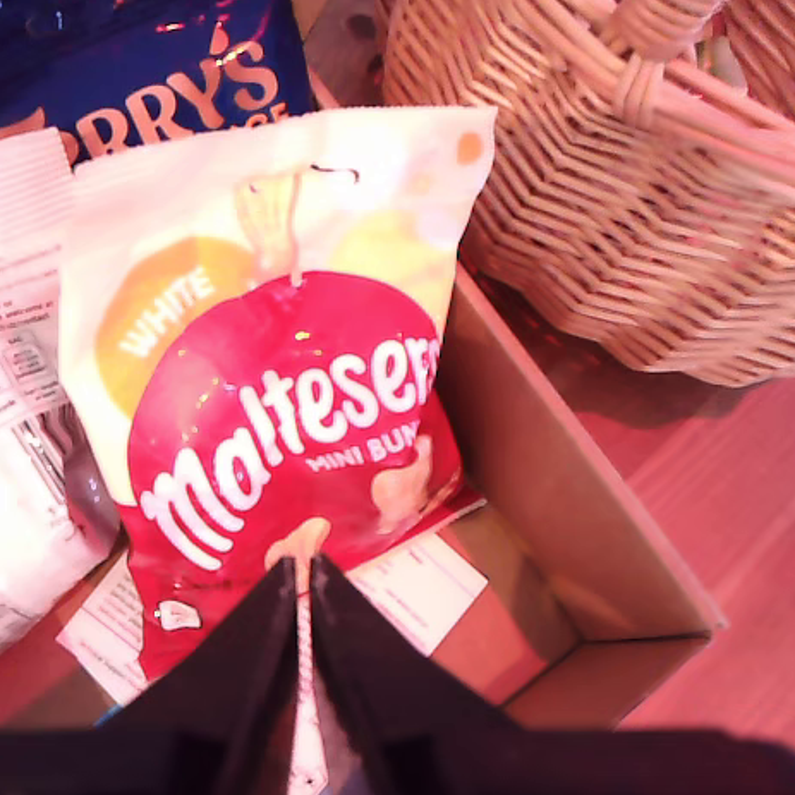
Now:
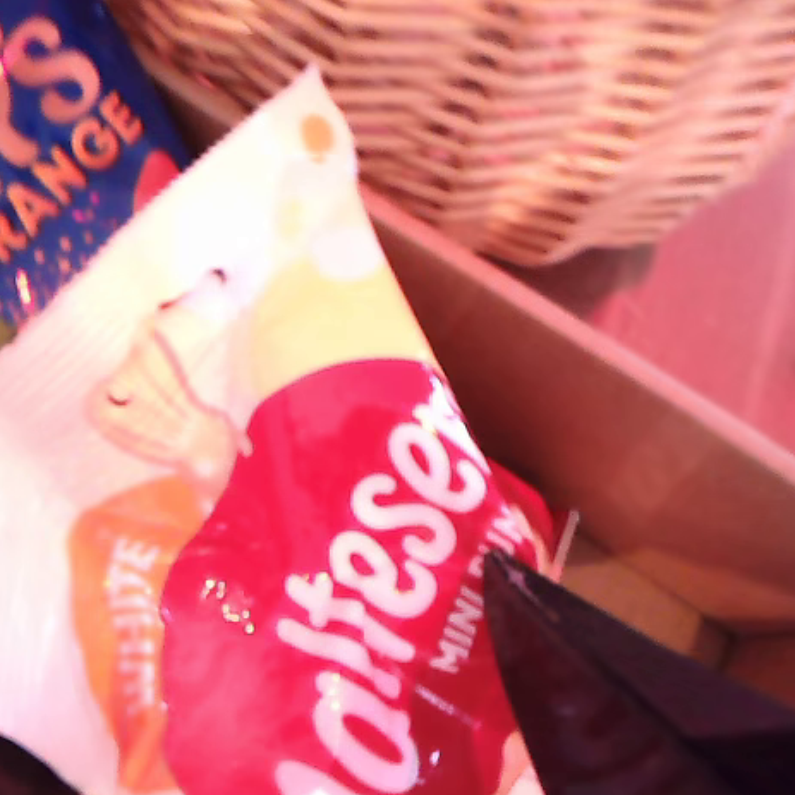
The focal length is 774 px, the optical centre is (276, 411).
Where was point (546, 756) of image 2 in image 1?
on the gripper
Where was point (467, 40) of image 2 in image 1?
[635, 201]
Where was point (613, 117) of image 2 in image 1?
[721, 287]
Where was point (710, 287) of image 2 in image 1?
[773, 444]
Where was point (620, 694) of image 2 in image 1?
on the gripper
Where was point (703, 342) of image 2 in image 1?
[746, 482]
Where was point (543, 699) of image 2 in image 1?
on the gripper
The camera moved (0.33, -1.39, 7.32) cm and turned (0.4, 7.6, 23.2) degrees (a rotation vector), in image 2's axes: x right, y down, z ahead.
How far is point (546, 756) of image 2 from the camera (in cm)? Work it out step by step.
In image 1: it moves with the camera, so can't triangulate
Estimated depth: about 10.7 cm
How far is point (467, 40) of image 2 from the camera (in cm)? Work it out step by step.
In image 1: (635, 201)
Lens distortion: small
Without the rotation = (635, 201) rotated by (-0.4, -7.6, -23.2) degrees = (415, 116)
Parallax in y = 116 - 40 = 76 px
Pixels from centre = 116 - 411 = -295 px
Depth = (focal length * move down - pixels from centre * move ahead) / parallax = (774 * (-1.39) - (-295) * 7.32) / 76 = (-1075.86 - (-2159.4)) / 76 = 1083.54 / 76 = 14.3 cm
